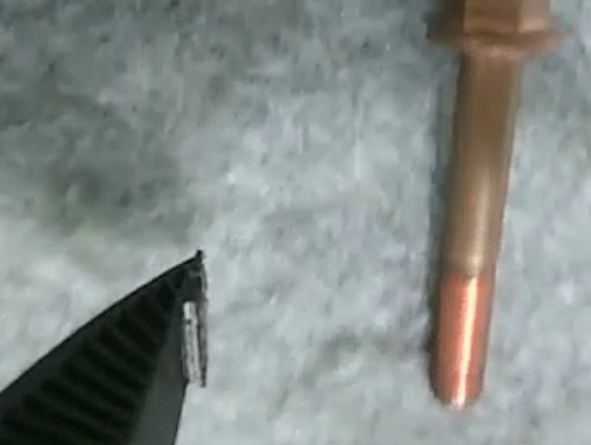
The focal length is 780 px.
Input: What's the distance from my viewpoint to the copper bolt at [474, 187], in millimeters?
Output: Approx. 131 mm
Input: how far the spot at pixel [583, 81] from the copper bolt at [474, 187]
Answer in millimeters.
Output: Approx. 30 mm
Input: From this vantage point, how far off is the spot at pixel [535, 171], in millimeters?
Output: Approx. 143 mm
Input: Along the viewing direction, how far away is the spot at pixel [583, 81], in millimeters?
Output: Approx. 140 mm
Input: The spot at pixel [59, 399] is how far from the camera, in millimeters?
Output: Approx. 98 mm
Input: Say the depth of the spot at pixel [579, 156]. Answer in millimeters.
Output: Approx. 144 mm
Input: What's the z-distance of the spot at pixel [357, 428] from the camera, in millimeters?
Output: Approx. 148 mm
